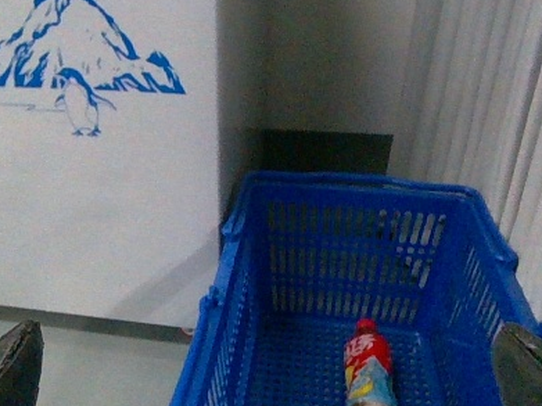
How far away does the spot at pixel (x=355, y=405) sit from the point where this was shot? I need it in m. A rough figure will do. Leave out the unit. 0.67
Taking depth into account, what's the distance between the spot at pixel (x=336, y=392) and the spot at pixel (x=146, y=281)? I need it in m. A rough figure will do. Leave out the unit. 0.29
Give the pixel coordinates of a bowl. not visible
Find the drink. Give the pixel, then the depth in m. (x=372, y=396), 0.66m
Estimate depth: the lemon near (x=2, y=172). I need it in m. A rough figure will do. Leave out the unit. not in this picture
